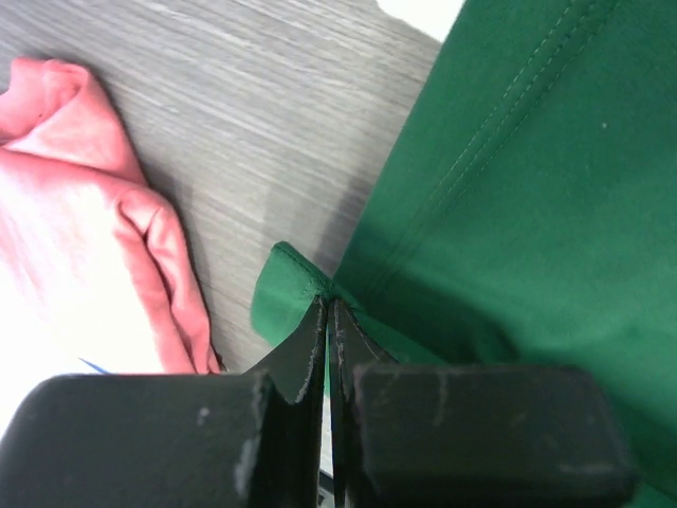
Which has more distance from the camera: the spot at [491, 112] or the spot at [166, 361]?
I think the spot at [166, 361].
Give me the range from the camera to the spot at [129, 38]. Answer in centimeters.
16.5 cm from the camera.
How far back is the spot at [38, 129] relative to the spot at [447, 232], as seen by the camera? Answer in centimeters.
My estimate is 5.4 cm.
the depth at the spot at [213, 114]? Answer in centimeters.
The spot at [213, 114] sits about 16.9 cm away.
